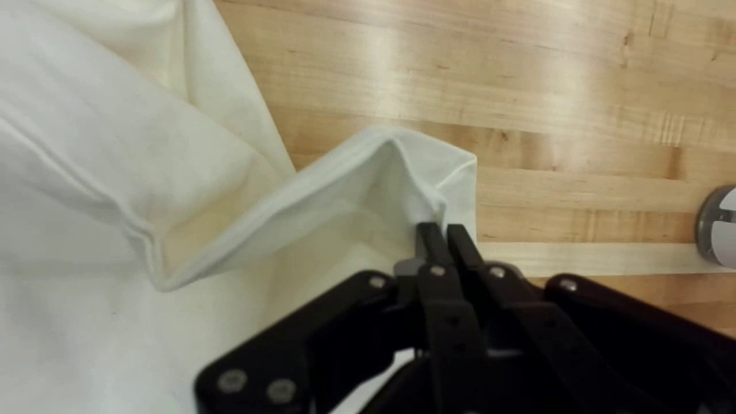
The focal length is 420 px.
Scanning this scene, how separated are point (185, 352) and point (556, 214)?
0.262m

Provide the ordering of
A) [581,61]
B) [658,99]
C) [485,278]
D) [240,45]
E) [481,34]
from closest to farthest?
[485,278], [240,45], [481,34], [581,61], [658,99]

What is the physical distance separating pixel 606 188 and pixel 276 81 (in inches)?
10.01

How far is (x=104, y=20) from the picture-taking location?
195mm

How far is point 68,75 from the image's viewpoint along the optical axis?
18.5 cm

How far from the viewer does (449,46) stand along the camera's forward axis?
26.3 cm

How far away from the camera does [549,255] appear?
0.314 metres

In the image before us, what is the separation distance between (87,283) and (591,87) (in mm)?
339

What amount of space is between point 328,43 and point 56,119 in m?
0.138

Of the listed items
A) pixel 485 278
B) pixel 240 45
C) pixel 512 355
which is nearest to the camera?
pixel 512 355

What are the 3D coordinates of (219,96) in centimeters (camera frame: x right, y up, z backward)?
(-7.7, 5.7, -21.8)

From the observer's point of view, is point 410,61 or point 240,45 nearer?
point 240,45

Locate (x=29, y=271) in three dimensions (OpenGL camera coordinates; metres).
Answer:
(-0.164, -0.031, -0.204)

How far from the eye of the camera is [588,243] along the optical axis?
0.324 m

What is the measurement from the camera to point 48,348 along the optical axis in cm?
21.3

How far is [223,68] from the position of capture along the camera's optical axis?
21.7 cm

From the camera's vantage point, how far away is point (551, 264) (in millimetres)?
316

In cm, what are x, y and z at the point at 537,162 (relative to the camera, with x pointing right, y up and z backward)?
(12.0, 3.2, -29.8)

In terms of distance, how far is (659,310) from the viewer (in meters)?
0.109

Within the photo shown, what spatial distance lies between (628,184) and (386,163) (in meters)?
0.241

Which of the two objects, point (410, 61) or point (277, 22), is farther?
point (410, 61)

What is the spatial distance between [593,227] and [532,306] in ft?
0.848

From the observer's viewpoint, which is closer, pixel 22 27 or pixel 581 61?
pixel 22 27
